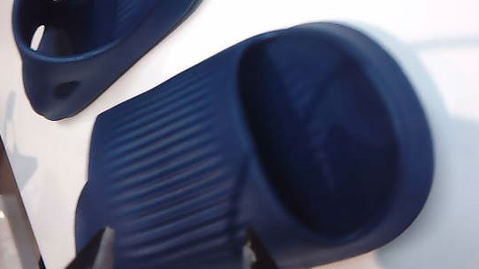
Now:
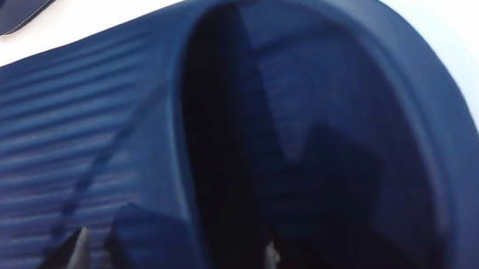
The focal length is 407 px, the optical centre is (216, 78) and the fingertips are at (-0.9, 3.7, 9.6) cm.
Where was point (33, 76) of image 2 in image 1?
[134, 113]
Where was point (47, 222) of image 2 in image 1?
[167, 199]
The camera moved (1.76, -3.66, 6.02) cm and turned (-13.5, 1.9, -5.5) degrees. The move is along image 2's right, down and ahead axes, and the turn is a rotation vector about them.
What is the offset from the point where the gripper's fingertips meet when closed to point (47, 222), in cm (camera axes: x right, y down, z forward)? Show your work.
Same point in image 1: (167, 199)
Lens distortion: small
Without the rotation = (167, 199) rotated by (13.5, -1.9, 5.5) degrees = (149, 95)
Shift in y = 95 - 222 = -127 px
Pixels from centre = 95 - 78 = 17 px
Depth = (focal length × move down - pixels from centre × move ahead) / shift = (407 × (-3.66) - 17 × 6.02) / (-127) = (-1489.62 - 102.34) / (-127) = -1591.96 / (-127) = 12.5 cm
Right of the camera = (x - centre x) × depth / focal length = (47 - 216) × 12.5 / 407 = -5.2 cm
Down from the camera = (y - centre y) × depth / focal length = (222 - 78) × 12.5 / 407 = 4.4 cm
From the fingertips = (right, down, depth) - fingertips = (-5.2, 4.4, 12.5) - (-0.9, 3.7, 9.6) = (-4.3, 0.7, 2.9) cm
Would closing now pinch that exact spot? no
